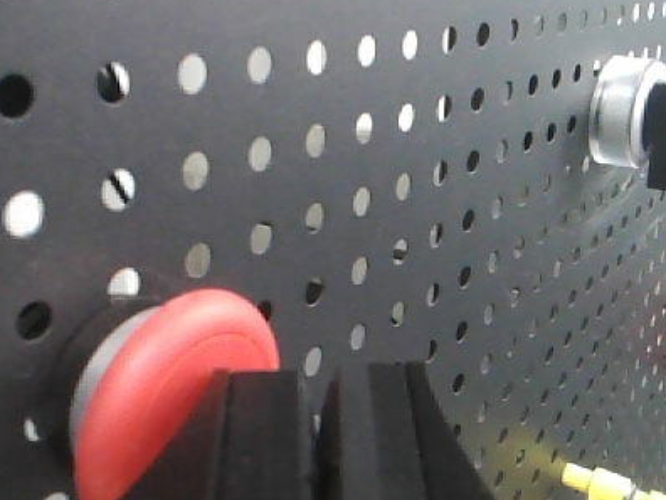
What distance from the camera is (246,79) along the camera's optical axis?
140 mm

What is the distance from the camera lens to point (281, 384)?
4.16 inches

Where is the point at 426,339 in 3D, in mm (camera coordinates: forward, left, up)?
(212, -24, -23)

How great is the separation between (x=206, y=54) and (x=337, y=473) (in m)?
0.073

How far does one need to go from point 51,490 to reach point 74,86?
64 millimetres

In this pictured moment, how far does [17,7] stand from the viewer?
106 mm

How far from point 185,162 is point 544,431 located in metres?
0.206

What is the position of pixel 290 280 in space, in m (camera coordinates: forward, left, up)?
(0.163, 0.008, -0.006)

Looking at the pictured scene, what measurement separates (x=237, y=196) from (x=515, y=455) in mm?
173

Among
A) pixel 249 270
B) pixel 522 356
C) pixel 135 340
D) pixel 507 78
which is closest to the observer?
pixel 135 340

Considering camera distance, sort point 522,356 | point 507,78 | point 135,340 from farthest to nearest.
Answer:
1. point 522,356
2. point 507,78
3. point 135,340

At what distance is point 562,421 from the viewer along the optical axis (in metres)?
0.312

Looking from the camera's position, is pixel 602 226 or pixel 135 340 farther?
pixel 602 226

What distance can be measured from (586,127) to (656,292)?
0.139m

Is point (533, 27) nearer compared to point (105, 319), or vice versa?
point (105, 319)

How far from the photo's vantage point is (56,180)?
4.66 inches

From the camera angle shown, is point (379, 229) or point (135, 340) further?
point (379, 229)

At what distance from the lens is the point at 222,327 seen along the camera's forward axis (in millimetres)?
126

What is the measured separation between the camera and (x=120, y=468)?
116mm

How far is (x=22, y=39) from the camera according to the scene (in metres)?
0.108

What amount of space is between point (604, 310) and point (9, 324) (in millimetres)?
253

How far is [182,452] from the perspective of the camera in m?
0.091

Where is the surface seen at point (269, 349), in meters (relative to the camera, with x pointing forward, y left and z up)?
(0.137, 0.010, -0.016)
